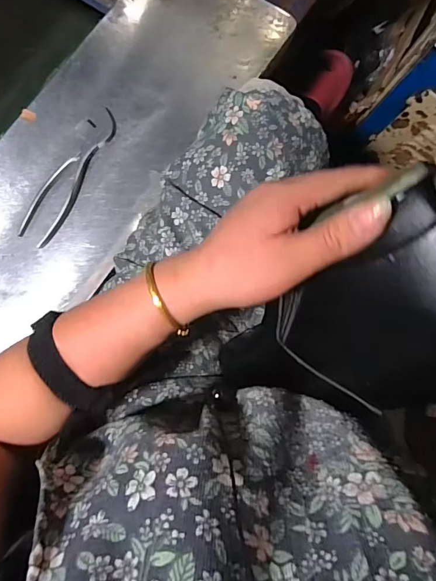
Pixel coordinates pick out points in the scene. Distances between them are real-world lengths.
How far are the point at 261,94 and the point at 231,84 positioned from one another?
0.117 metres

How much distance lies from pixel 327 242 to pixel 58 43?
0.567 m

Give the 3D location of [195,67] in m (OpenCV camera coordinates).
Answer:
(-0.031, -0.302, 0.533)

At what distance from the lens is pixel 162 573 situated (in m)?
0.191

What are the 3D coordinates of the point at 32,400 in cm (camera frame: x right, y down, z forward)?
(-12.5, 7.2, 27.7)

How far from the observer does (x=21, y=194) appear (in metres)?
0.513

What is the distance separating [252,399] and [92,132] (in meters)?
0.400

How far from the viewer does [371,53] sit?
3.228 feet

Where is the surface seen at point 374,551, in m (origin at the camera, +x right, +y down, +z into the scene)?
(0.073, 0.122, 0.215)

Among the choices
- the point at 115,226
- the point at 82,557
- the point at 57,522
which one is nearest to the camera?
the point at 82,557

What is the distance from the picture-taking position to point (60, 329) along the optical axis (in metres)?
0.290

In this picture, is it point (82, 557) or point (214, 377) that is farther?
point (214, 377)

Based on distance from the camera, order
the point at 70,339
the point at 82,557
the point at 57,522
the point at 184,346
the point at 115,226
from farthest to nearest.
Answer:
the point at 115,226 → the point at 184,346 → the point at 70,339 → the point at 57,522 → the point at 82,557

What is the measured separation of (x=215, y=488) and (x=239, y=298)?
100 millimetres

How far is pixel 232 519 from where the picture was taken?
0.217 metres

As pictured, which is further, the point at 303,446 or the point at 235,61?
the point at 235,61

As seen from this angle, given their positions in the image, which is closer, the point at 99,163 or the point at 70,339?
the point at 70,339

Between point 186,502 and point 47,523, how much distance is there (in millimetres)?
83

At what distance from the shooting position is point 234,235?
0.250 m

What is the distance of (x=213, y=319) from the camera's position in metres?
0.436

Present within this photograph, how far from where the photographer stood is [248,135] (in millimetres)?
410

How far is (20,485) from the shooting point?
30.0 cm

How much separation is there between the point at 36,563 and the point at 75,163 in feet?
1.420
